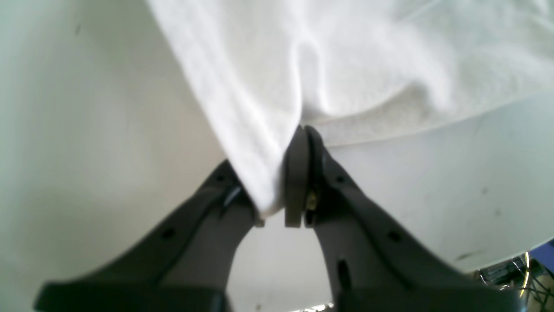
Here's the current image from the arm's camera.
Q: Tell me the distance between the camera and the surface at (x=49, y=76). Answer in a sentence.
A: The depth at the surface at (x=49, y=76) is 5.4 inches.
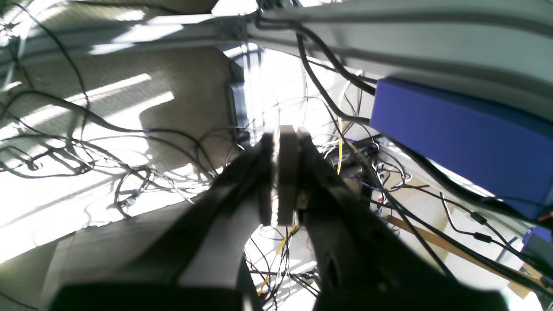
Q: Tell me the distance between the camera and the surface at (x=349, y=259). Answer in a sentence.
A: The depth at the surface at (x=349, y=259) is 2.5 inches.
